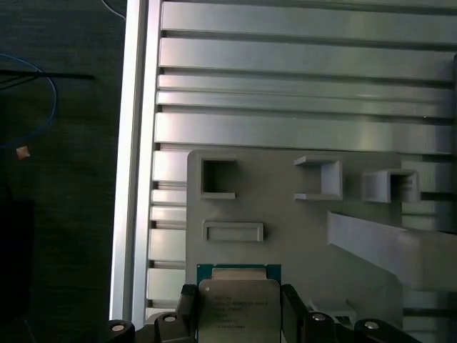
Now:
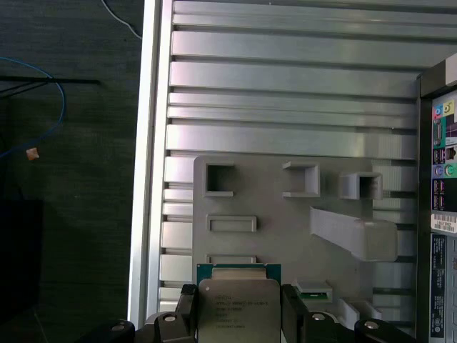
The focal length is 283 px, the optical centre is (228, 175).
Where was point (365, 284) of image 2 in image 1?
[394, 303]
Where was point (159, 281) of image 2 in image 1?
[146, 300]
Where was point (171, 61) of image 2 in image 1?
[160, 37]
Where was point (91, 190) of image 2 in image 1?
[85, 190]
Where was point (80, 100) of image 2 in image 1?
[73, 96]
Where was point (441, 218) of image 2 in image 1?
out of view
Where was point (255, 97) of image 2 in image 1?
[261, 80]
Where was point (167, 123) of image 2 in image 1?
[156, 111]
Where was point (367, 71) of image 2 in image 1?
[394, 49]
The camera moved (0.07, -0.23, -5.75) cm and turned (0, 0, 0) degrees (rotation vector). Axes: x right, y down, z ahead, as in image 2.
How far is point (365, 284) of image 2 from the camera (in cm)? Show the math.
Match in image 1: (394, 303)
Lens distortion: small
Without the rotation = (394, 303) rotated by (0, 0, 0) degrees = (394, 303)
Disparity in x = 394 − 365 = 29 px
Pixels from centre = 394 − 228 = 166 px
Depth = (focal length × move right − pixels from centre × move ahead) / disparity = (283 × 0.07 − 166 × (-5.75)) / 29 = (19.81 − (-954.5)) / 29 = 974.31 / 29 = 33.6 cm
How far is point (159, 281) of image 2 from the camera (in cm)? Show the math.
Match in image 1: (146, 300)
Lens distortion: small
Without the rotation = (146, 300) rotated by (0, 0, 0) degrees = (146, 300)
Disparity in y = 300 − 281 = 19 px
Pixels from centre = 300 − 175 = 125 px
Depth = (focal length × move down − pixels from centre × move ahead) / disparity = (283 × (-0.23) − 125 × (-5.75)) / 19 = (-65.09 − (-718.75)) / 19 = 653.66 / 19 = 34.4 cm
